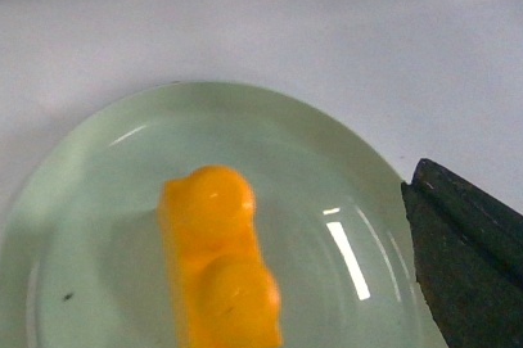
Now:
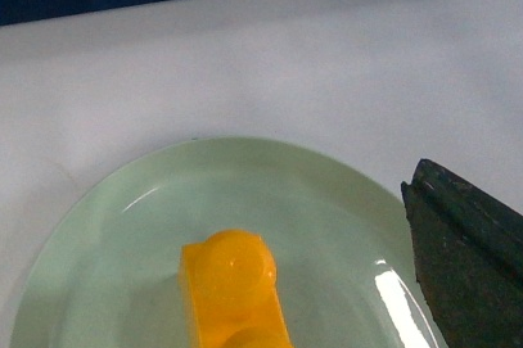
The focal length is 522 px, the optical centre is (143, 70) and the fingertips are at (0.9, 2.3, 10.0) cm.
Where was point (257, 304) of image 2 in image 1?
[235, 233]
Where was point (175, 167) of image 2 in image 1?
[155, 109]
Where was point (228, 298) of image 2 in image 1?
[208, 228]
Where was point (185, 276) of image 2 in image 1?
[166, 210]
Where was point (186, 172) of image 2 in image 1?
[167, 114]
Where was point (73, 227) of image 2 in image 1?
[56, 165]
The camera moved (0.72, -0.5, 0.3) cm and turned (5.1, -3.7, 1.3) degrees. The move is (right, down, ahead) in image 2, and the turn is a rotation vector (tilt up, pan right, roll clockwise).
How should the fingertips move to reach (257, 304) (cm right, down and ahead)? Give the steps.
Same point in image 1: (235, 233)
Lens distortion: small
With the camera's turn undone = (235, 233) rotated by (-5.1, 3.7, -1.3) degrees = (278, 286)
Parallax in x = 278 - 257 = 21 px
Pixels from centre = 278 - 143 = 135 px
Depth = (focal length * move right - pixels from centre * move ahead) / parallax = (522 * 0.72 - 135 * 0.3) / 21 = (375.84 - 40.5) / 21 = 335.34 / 21 = 16.0 cm
Right of the camera = (x - centre x) * depth / focal length = (257 - 143) * 16.0 / 522 = 3.5 cm
Down from the camera = (y - centre y) * depth / focal length = (304 - 70) * 16.0 / 522 = 7.2 cm
From the fingertips = (right, down, depth) - fingertips = (3.5, 7.2, 16.0) - (0.9, 2.3, 10.0) = (2.6, 4.9, 6.0) cm
Would the fingertips close on that exact spot? no
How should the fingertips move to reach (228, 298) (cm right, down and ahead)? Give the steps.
Same point in image 1: (208, 228)
Lens distortion: small
With the camera's turn undone = (208, 228) rotated by (-5.1, 3.7, -1.3) degrees = (250, 280)
Parallax in x = 250 - 228 = 22 px
Pixels from centre = 250 - 143 = 107 px
Depth = (focal length * move right - pixels from centre * move ahead) / parallax = (522 * 0.72 - 107 * 0.3) / 22 = (375.84 - 32.1) / 22 = 343.74 / 22 = 15.6 cm
Right of the camera = (x - centre x) * depth / focal length = (228 - 143) * 15.6 / 522 = 2.5 cm
Down from the camera = (y - centre y) * depth / focal length = (298 - 70) * 15.6 / 522 = 6.8 cm
From the fingertips = (right, down, depth) - fingertips = (2.5, 6.8, 15.6) - (0.9, 2.3, 10.0) = (1.6, 4.5, 5.6) cm
Would the fingertips close on that exact spot? no
